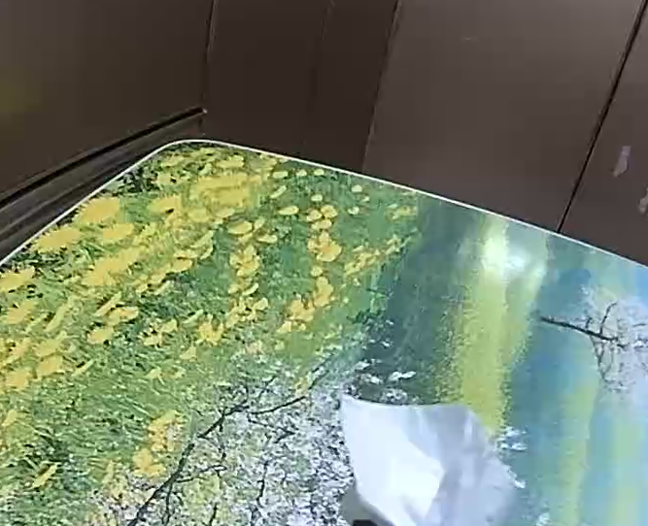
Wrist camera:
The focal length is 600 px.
closer to camera: the spot at pixel (570,510) or the spot at pixel (642,373)?
spot at pixel (570,510)

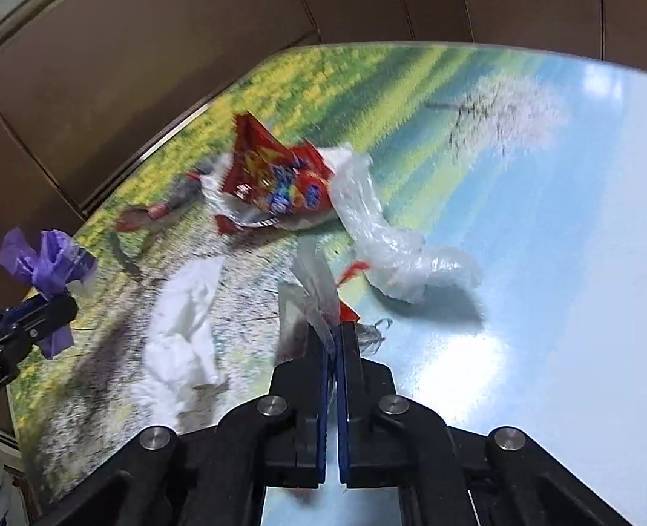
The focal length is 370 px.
closer to camera: the spot at pixel (178,293) or the spot at pixel (633,307)?
spot at pixel (633,307)

